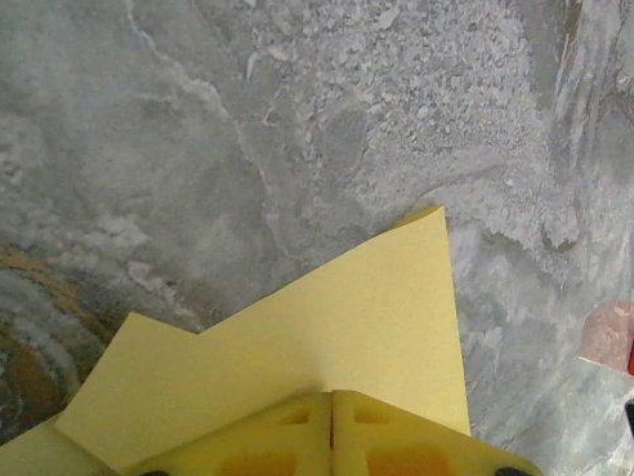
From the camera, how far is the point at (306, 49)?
Estimated at 7.5 cm.
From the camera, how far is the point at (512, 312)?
Estimated at 15.7 cm.
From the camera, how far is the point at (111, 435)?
Estimated at 6.4 cm.
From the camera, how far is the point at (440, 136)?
Estimated at 10.6 cm.
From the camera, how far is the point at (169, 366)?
Estimated at 6.8 cm.
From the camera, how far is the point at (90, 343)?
Estimated at 6.1 cm.
